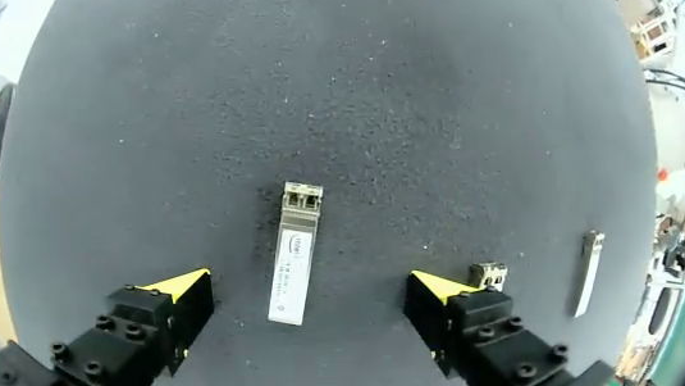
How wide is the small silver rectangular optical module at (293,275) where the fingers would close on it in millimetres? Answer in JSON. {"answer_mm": 14}
